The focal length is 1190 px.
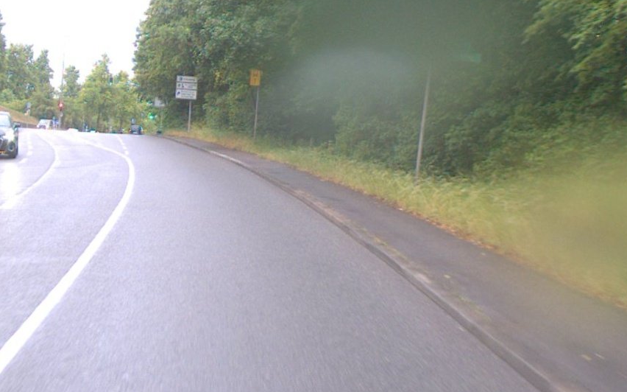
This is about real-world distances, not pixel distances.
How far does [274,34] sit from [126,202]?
2683 centimetres

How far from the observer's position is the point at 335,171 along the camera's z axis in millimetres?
27838

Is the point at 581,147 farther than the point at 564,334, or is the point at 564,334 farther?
the point at 581,147

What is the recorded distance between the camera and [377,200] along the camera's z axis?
21.0 meters

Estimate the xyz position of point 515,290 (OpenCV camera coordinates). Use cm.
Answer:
(174, 78, 1041)

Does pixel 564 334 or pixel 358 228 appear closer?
pixel 564 334

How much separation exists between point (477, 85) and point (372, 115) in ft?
28.0

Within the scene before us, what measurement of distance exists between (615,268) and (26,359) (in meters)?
5.31

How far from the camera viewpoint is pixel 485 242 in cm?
1440

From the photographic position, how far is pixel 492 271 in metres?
11.7

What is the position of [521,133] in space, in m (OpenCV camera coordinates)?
(4.03, -1.16, 23.16)

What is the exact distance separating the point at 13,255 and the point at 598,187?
977cm

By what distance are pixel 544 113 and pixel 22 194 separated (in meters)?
10.3

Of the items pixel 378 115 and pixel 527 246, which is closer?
pixel 527 246

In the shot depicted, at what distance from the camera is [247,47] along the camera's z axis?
157 feet

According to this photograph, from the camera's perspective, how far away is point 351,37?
2723cm

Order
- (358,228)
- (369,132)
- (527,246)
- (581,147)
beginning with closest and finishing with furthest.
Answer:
(527,246) → (358,228) → (581,147) → (369,132)

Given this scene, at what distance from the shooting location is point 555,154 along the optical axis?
2248 cm

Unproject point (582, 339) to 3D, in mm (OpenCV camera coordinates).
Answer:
(1818, 919, 8195)

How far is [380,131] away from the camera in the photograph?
31.7 m

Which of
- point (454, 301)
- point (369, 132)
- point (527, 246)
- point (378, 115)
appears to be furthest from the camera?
point (369, 132)

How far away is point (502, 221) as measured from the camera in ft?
46.0

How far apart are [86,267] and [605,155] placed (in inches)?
480
